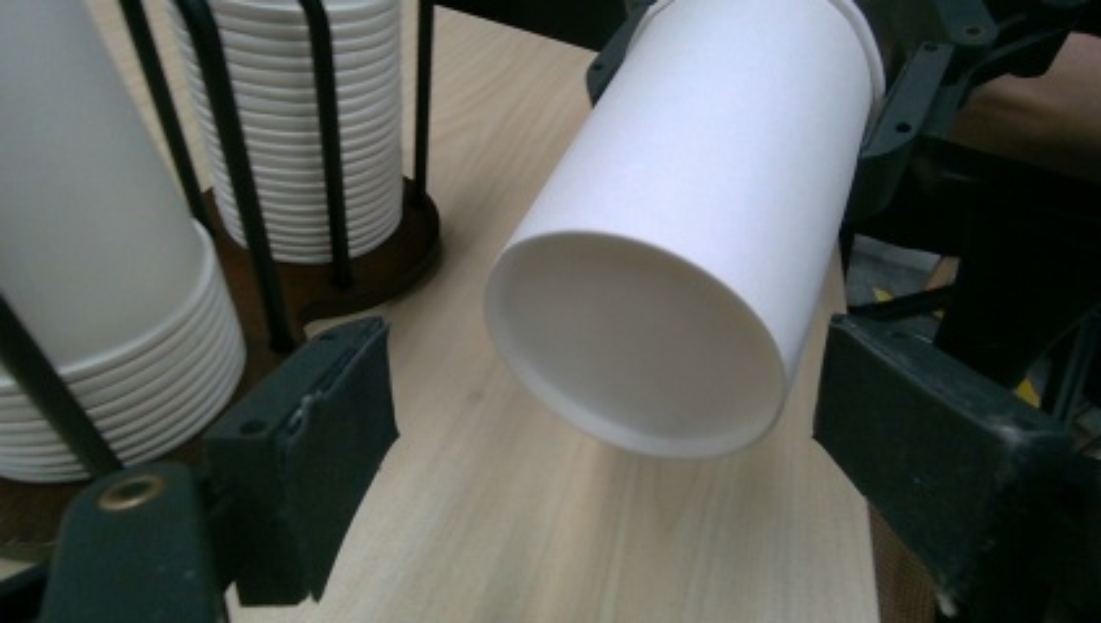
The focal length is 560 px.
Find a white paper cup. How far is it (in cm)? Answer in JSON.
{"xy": [658, 271], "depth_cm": 8.2}
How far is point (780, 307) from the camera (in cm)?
8.3
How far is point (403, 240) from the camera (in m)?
0.25
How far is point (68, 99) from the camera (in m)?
0.11
